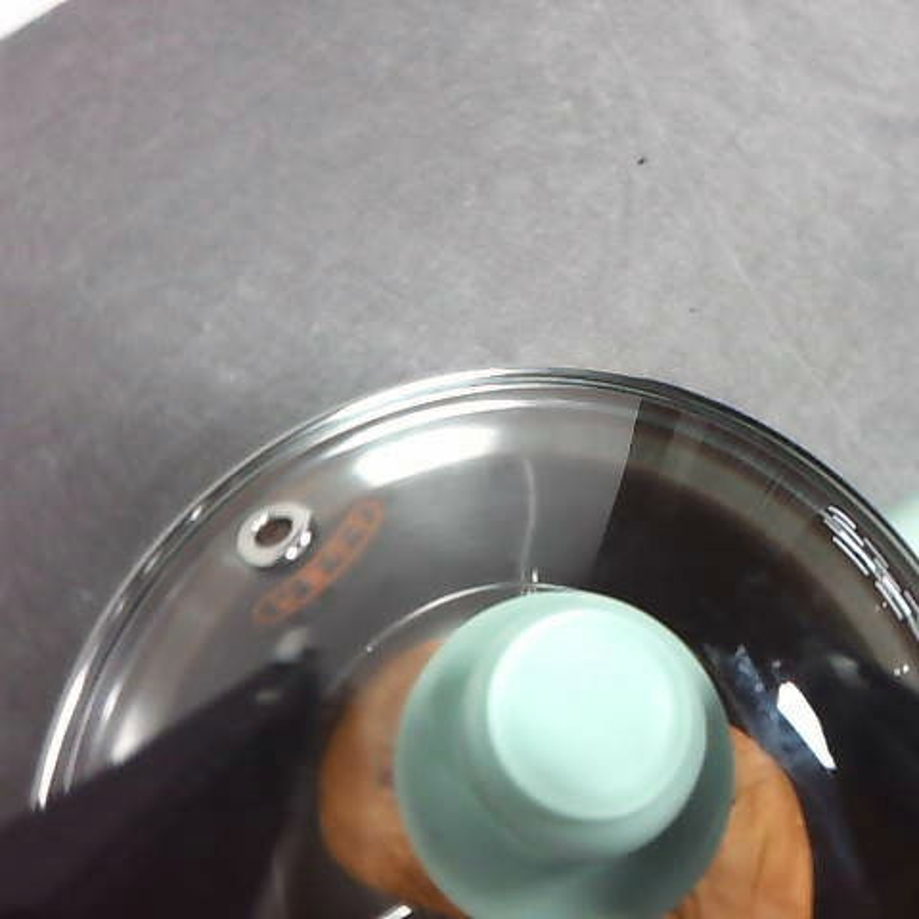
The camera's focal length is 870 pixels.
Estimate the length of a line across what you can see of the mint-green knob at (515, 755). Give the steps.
Physical span ≈ 4.6 cm
Endpoints: (395, 755), (734, 755)
Span in the image = 734 - 395 = 339 px
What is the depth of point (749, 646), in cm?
17.4
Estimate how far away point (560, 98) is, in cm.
43.5
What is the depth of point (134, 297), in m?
0.351
